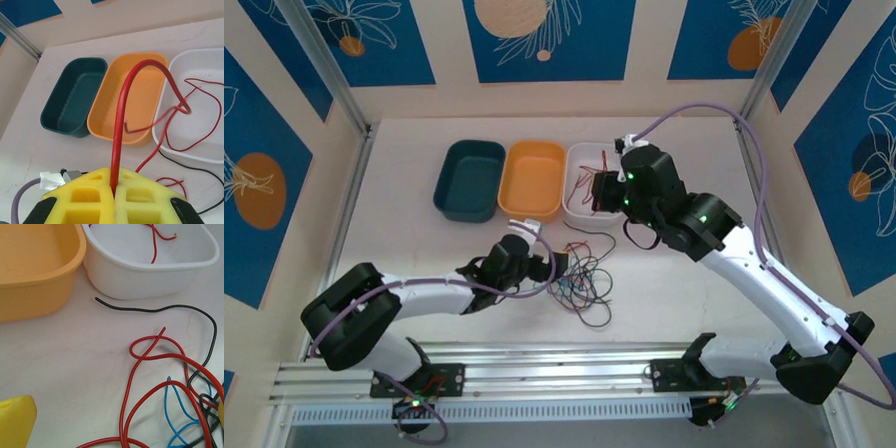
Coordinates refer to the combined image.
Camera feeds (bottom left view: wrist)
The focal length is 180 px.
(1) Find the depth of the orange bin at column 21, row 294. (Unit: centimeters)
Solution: around 13.8 cm
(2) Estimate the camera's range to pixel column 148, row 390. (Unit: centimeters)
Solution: around 17.4 cm
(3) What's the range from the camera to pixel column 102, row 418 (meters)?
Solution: around 0.154 m
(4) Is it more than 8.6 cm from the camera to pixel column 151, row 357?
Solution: yes
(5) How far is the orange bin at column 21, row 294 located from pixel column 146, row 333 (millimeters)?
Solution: around 128 mm
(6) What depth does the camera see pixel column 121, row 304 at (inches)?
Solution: around 8.6 in
